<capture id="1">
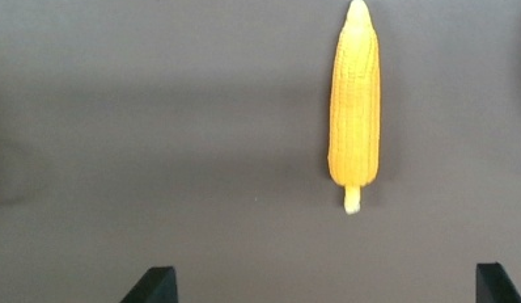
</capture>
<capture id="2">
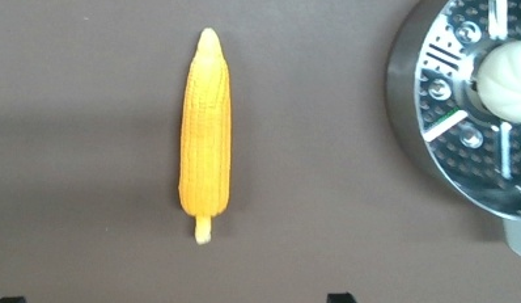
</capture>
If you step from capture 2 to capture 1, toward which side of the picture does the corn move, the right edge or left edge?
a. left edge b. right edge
b. right edge
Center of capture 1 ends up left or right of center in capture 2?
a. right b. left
b. left
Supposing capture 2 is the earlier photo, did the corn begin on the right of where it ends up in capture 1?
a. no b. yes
a. no
